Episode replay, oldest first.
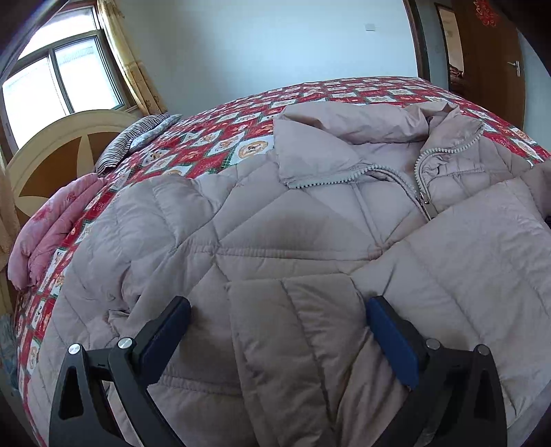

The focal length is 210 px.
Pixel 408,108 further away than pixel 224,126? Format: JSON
{"value": false}
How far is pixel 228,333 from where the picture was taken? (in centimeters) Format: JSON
{"value_cm": 9.6}
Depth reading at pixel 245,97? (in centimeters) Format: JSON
{"value_cm": 100.4}
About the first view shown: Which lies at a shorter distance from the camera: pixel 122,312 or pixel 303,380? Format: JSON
{"value": "pixel 303,380"}
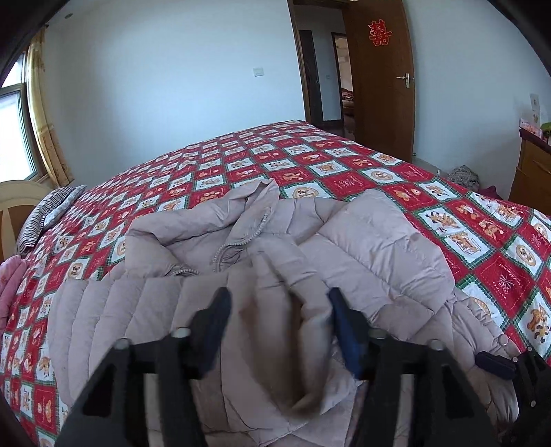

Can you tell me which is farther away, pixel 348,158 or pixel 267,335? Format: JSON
{"value": "pixel 348,158"}
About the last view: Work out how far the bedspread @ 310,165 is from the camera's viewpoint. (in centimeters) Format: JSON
{"value_cm": 52.4}
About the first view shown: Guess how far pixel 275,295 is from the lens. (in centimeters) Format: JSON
{"value_cm": 10.2}
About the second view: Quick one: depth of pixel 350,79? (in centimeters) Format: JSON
{"value_cm": 320.6}
